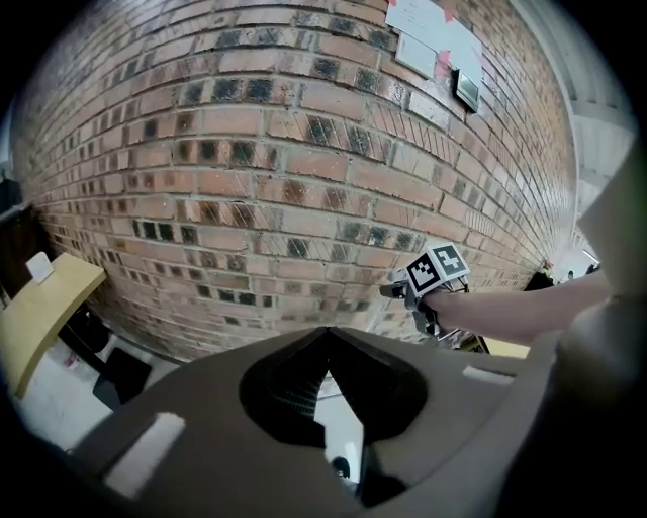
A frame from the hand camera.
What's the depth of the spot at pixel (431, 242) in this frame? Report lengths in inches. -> It's 15.1 inches away.
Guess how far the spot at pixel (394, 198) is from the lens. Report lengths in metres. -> Roughly 0.307 metres from the viewpoint.
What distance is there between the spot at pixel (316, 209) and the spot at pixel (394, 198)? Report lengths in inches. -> Estimated: 6.8 inches.
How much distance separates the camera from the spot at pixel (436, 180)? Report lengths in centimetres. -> Around 29.2 centimetres.
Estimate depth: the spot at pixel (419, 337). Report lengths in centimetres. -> I'd estimate 69.9 centimetres.
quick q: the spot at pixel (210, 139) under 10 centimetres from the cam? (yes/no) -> No
